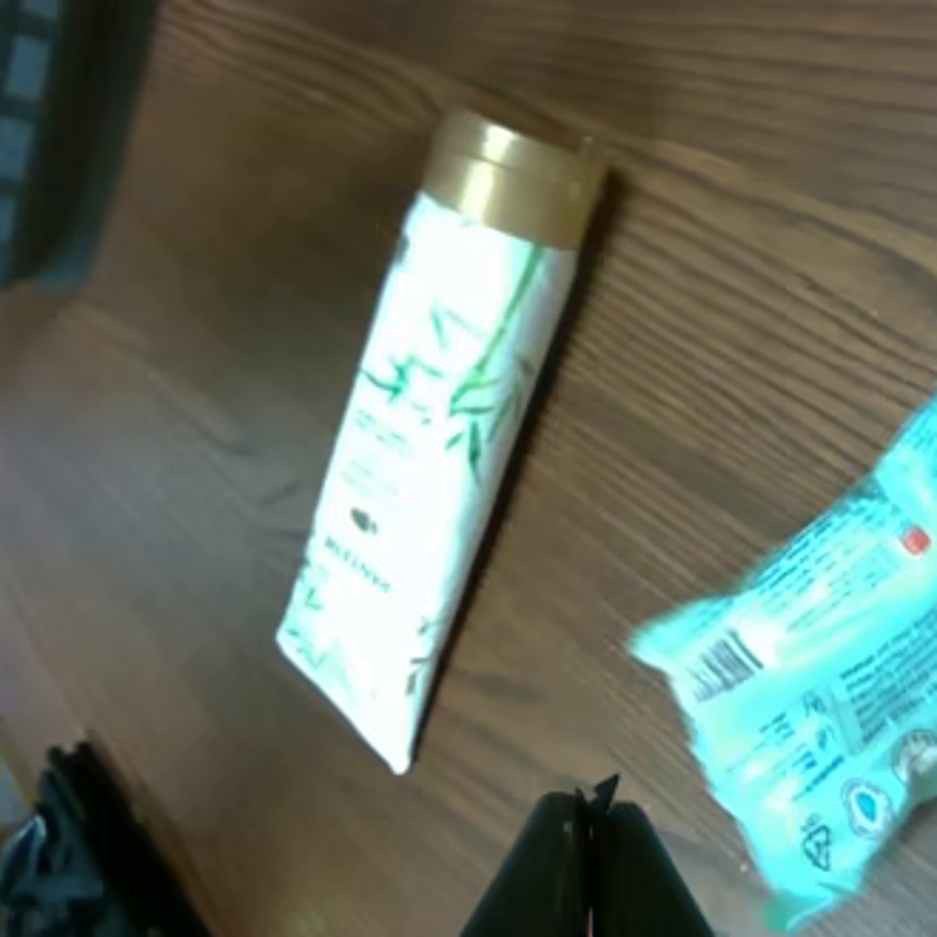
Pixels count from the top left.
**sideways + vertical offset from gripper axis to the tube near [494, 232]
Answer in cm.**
left 2.8, up 3.6

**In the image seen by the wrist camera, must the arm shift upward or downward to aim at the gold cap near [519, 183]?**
up

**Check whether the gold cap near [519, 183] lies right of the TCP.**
nope

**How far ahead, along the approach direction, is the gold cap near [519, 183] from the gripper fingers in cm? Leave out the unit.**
18.2

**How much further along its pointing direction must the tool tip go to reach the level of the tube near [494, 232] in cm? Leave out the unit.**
18.1

